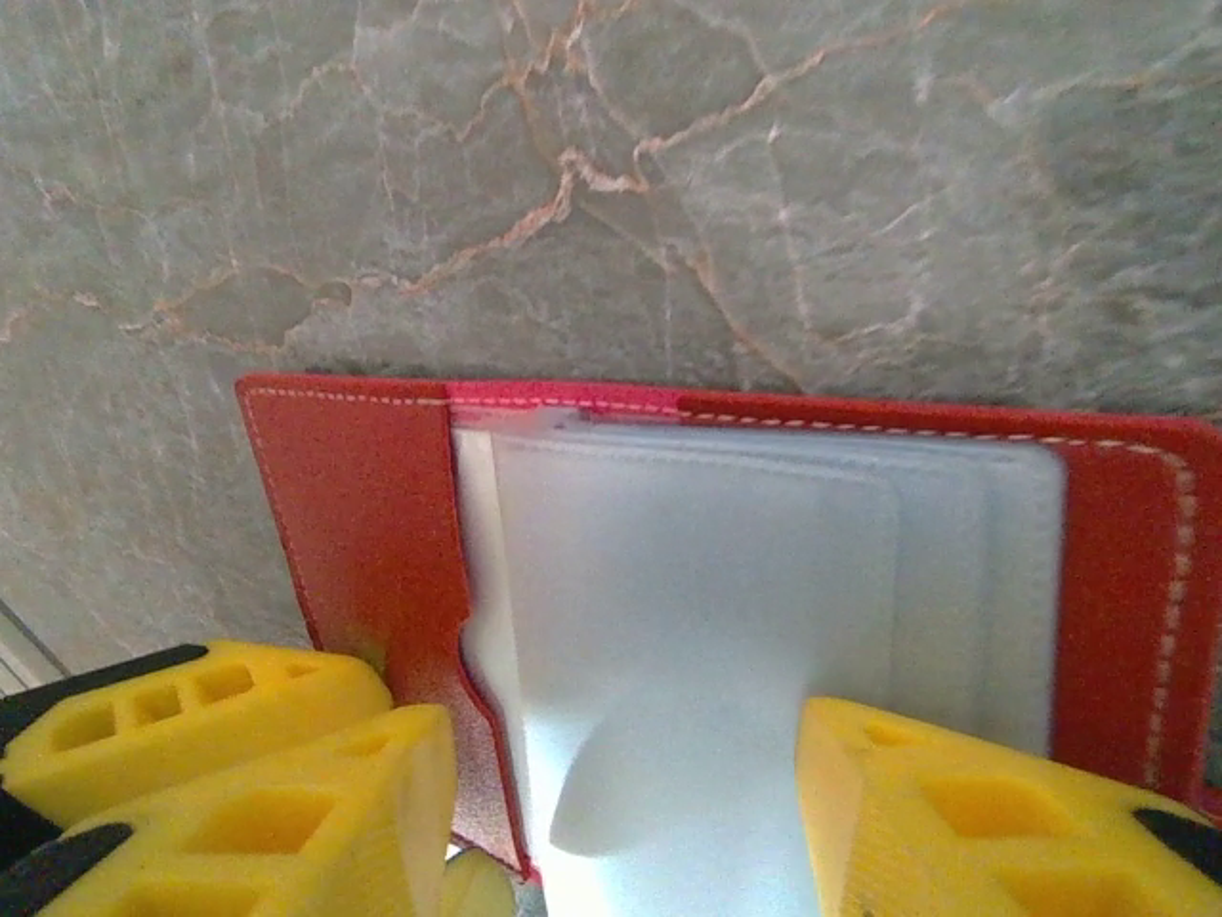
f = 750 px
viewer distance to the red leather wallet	14.0 cm
